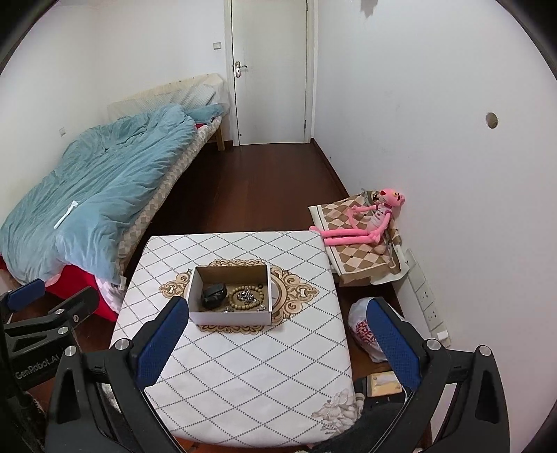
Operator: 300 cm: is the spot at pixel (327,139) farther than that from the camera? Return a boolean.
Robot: False
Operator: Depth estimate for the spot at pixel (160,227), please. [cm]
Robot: About 139.8 cm
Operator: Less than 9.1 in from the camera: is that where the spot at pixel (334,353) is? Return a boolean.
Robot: False
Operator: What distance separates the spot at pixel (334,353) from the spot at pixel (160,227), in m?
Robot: About 1.426 m
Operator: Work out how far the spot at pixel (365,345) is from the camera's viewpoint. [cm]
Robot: About 70.9 cm
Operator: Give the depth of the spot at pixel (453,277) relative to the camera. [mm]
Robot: About 519 mm
